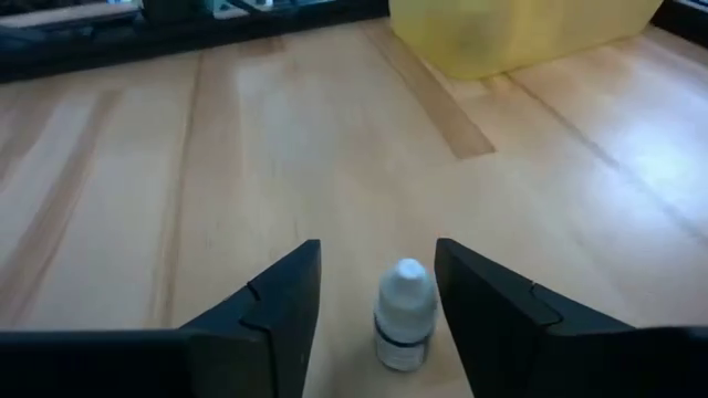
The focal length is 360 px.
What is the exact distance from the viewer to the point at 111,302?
141 mm

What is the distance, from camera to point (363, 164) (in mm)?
188

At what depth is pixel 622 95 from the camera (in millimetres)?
215

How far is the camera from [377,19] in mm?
334

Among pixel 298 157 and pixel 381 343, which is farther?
pixel 298 157

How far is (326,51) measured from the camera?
29.2 centimetres

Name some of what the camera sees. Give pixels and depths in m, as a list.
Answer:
- tiny white-capped bottle (403, 315): 0.094 m

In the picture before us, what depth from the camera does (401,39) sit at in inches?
11.64

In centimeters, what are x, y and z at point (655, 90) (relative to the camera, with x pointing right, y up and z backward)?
(18.4, 6.7, -21.6)

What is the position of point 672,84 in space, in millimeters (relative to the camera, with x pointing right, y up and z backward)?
(197, 71, -219)

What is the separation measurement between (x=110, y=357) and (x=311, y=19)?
0.342 m

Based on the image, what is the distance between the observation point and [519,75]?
240 mm

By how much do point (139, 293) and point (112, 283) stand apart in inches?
0.60

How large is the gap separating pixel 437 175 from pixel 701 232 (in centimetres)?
10.8

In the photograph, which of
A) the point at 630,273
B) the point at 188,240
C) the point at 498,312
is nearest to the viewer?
the point at 498,312

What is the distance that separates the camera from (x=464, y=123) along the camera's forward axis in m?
0.207

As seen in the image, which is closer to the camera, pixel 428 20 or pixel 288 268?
pixel 288 268

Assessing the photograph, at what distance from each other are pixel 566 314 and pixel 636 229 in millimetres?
116
